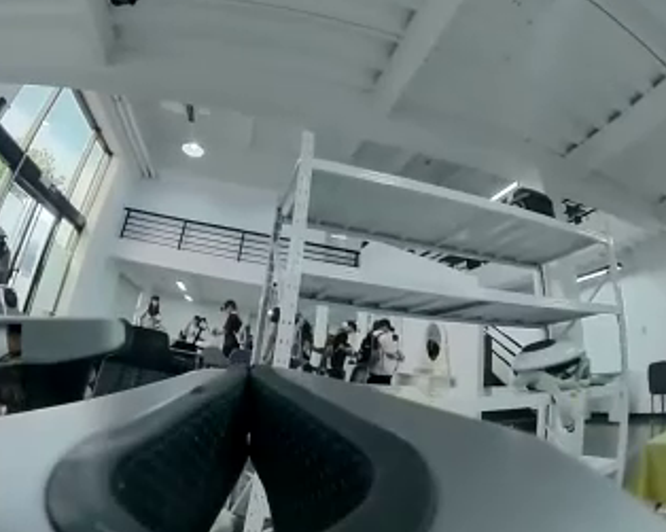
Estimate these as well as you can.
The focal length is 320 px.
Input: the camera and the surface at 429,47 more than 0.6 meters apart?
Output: yes
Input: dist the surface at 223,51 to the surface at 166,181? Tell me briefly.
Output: approx 6.13 meters
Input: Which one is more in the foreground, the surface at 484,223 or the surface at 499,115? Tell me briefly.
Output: That's the surface at 484,223.
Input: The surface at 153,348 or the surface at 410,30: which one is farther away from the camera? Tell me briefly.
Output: the surface at 410,30
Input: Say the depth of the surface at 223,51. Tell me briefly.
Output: Close to 1.76 meters.
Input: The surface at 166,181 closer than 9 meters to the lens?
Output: yes
